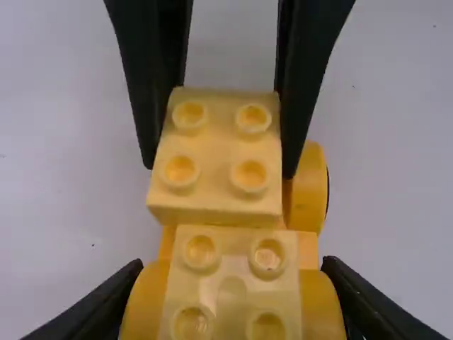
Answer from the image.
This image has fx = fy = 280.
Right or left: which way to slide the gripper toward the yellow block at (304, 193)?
Right.

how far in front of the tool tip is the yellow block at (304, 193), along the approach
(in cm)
Around 0.7cm.

